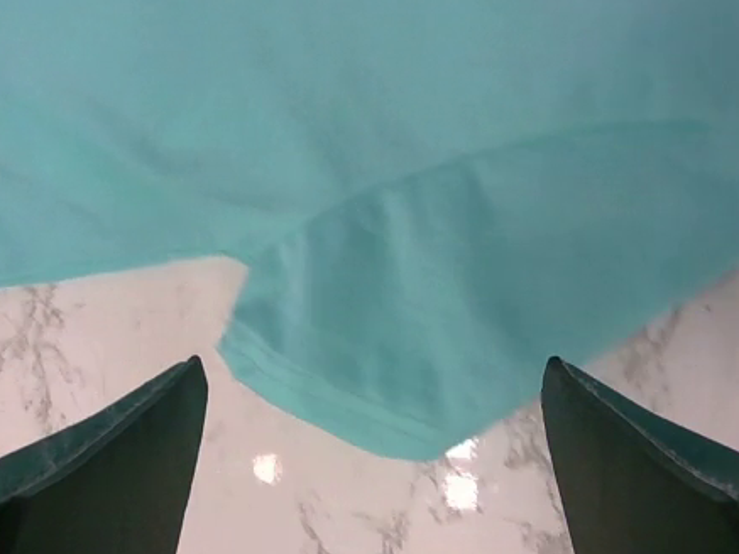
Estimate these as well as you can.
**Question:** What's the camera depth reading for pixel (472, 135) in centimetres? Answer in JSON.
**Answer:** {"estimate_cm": 22.3}

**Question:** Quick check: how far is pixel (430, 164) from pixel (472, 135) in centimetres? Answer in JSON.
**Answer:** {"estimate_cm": 1.8}

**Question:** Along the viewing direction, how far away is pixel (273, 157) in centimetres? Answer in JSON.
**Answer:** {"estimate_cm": 26.0}

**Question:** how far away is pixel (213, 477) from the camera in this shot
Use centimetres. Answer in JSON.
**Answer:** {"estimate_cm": 29.4}

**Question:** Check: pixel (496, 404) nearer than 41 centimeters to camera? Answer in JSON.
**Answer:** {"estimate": true}

